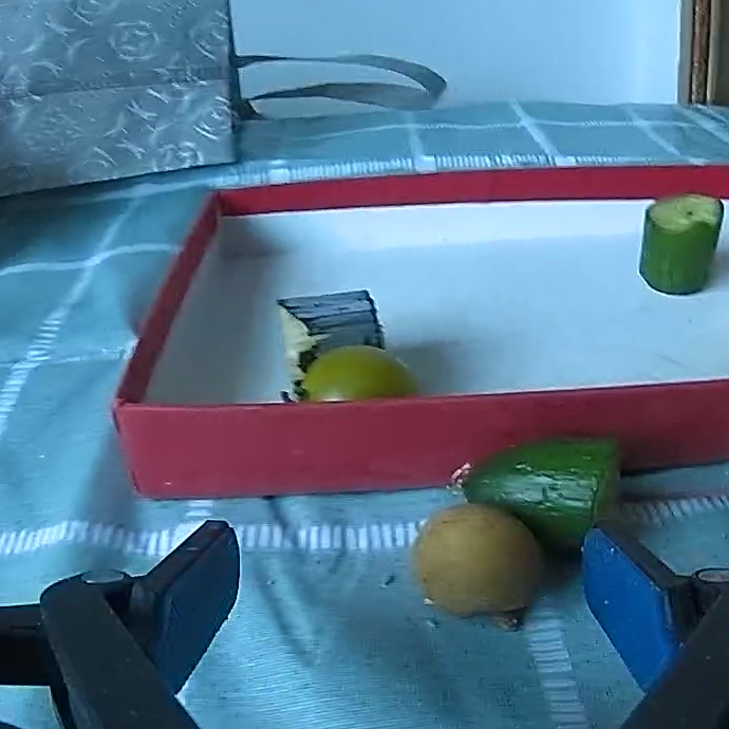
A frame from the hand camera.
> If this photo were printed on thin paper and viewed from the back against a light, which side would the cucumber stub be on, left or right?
Left.
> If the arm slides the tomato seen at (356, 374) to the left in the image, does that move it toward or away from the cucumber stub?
Away from.
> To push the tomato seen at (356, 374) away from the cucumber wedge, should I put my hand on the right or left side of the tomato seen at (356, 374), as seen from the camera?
Right.
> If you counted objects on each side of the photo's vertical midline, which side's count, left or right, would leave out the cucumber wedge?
Left.
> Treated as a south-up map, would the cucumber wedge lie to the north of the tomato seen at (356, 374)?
Yes.
